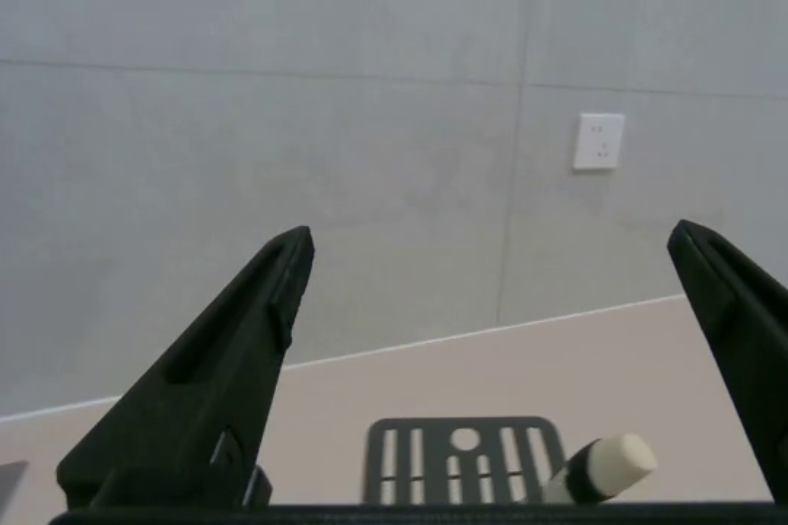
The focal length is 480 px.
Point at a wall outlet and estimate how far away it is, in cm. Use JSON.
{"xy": [599, 142], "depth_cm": 76.0}
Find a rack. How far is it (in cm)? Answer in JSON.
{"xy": [434, 460], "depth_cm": 27.6}
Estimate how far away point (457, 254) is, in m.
0.729
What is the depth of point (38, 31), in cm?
44.0
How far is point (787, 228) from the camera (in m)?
0.967
